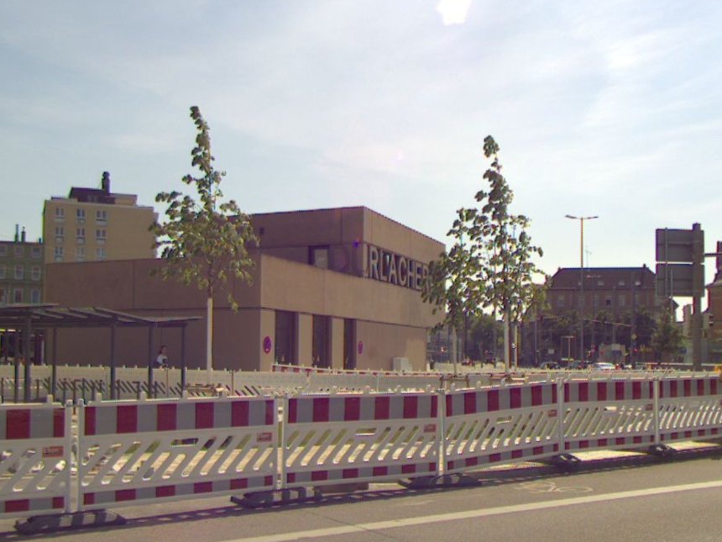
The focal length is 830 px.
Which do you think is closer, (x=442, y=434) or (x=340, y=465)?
(x=340, y=465)

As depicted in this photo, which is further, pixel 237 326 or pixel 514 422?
pixel 237 326

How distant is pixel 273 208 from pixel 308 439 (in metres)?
23.7

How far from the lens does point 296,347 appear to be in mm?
29359

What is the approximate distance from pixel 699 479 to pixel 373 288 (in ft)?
90.2

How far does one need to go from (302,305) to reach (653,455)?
19.1 m

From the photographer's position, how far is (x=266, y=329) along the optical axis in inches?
1073

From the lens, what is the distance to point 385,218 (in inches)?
1517

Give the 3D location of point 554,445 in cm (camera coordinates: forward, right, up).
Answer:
(1100, 254, -222)

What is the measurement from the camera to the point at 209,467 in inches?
387

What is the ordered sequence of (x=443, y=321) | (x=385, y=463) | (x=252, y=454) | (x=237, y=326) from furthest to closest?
(x=237, y=326) > (x=443, y=321) > (x=252, y=454) > (x=385, y=463)

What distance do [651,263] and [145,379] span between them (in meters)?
18.5

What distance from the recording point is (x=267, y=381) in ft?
76.6

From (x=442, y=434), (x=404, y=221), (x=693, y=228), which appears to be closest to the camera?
(x=442, y=434)

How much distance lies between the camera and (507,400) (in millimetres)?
10499

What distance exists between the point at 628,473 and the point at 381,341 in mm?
27799

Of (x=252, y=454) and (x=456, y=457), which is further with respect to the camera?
(x=252, y=454)

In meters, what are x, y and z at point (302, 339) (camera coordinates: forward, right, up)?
(29.85, -2.18, -2.40)

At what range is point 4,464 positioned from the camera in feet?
34.8

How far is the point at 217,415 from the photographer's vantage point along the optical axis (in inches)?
318

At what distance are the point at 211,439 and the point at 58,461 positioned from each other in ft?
14.2

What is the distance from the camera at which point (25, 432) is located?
6.95m

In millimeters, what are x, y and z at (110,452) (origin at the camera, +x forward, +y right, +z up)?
(11568, -3621, -2507)
